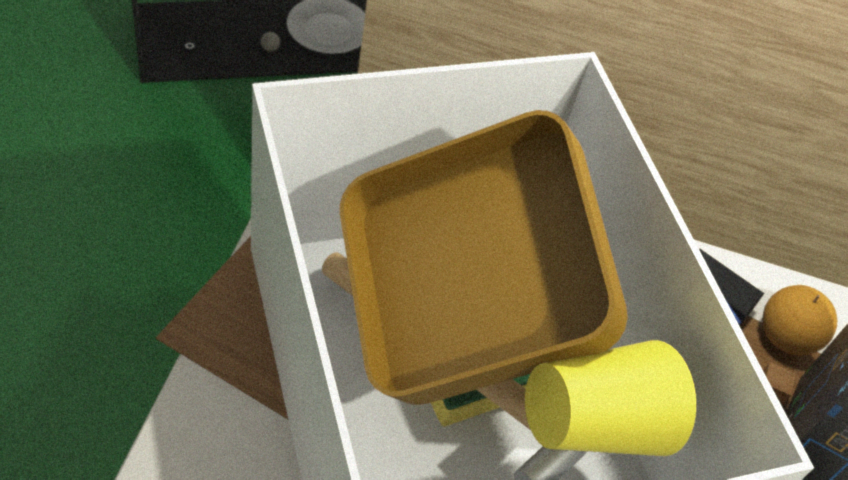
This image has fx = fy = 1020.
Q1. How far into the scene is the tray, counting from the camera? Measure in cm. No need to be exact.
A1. About 81 cm

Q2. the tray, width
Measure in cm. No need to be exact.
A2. About 20 cm

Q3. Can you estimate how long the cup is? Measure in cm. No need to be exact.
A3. About 12 cm

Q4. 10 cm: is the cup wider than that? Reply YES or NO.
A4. NO

